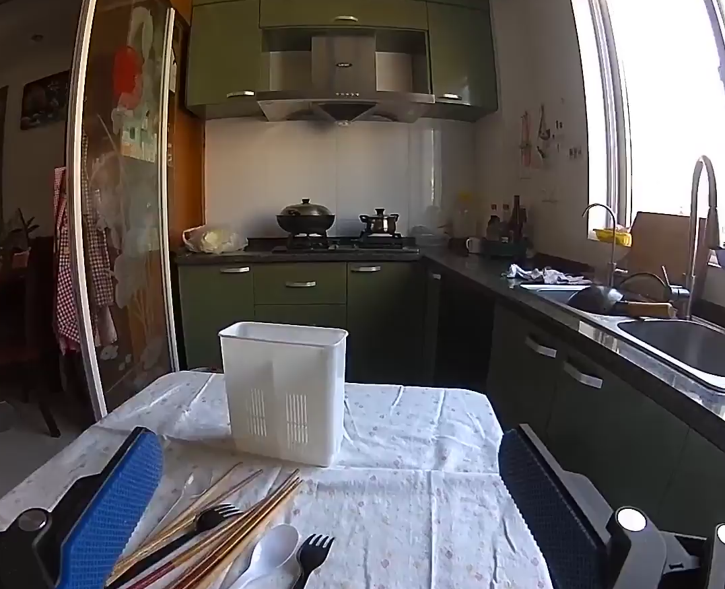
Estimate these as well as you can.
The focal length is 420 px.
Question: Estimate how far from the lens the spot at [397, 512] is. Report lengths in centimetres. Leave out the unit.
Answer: 38.8

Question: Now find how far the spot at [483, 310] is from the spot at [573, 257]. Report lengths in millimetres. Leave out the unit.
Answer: 691

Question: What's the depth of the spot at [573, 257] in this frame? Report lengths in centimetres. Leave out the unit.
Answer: 167.3

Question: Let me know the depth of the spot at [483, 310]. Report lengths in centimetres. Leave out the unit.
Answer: 130.9

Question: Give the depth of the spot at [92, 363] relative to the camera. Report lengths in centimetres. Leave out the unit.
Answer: 114.7

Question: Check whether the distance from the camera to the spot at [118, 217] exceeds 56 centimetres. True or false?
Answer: true

